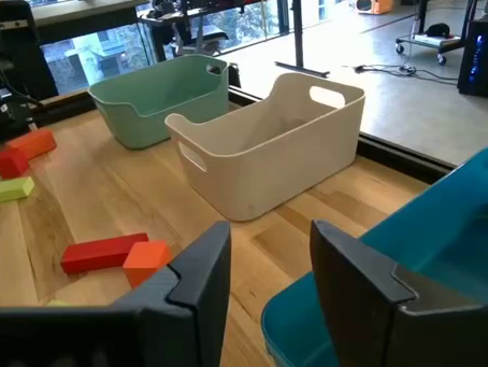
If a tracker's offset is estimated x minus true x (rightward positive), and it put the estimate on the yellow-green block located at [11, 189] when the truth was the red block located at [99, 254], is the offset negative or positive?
negative
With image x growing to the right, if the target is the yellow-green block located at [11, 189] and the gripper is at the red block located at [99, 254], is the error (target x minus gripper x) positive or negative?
negative
